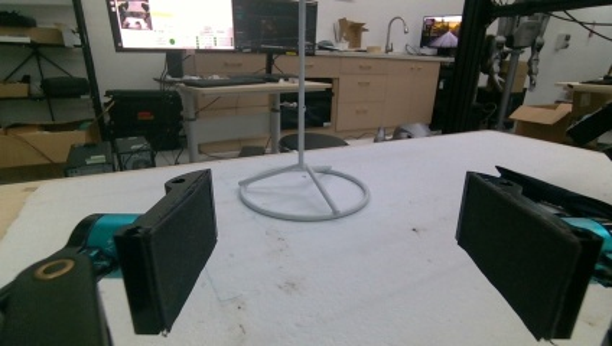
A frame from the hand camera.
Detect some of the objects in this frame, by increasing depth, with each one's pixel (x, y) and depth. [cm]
- wooden desk: [394, 270], 21.9 cm
- black stool: [287, 143], 139.7 cm
- computer monitor: [173, 28], 153.4 cm
- cardboard box: [549, 121], 156.2 cm
- computer monitor: [264, 26], 187.4 cm
- cardboard box: [20, 146], 198.8 cm
- wooden desk: [212, 126], 224.6 cm
- cardboard box: [38, 35], 228.0 cm
- wooden drawer cabinet: [205, 64], 241.9 cm
- wooden drawer cabinet: [315, 67], 259.5 cm
- wooden drawer cabinet: [348, 65], 271.3 cm
- wooden drawer cabinet: [352, 88], 280.4 cm
- wooden drawer cabinet: [363, 116], 294.2 cm
- cardboard box: [351, 32], 298.1 cm
- computer monitor: [440, 33], 328.9 cm

